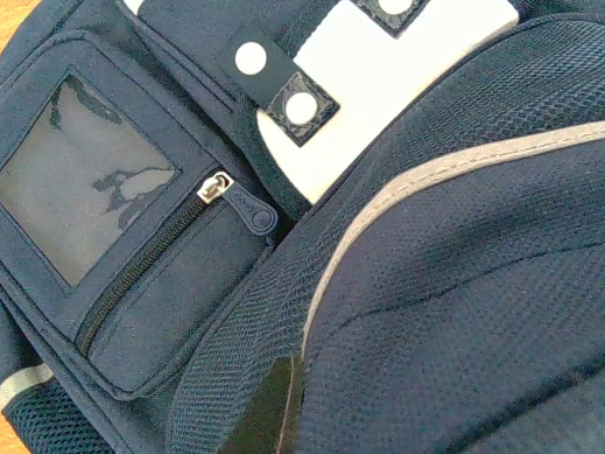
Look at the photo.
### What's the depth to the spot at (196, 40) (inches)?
~9.2 inches

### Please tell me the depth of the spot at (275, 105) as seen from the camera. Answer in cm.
~22.4 centimeters

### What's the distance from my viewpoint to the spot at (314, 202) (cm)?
~21.3 centimeters

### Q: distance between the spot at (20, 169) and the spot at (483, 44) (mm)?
~241 millimeters

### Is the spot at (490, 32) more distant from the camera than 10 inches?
Nope

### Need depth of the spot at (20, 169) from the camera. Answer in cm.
~24.7 centimeters

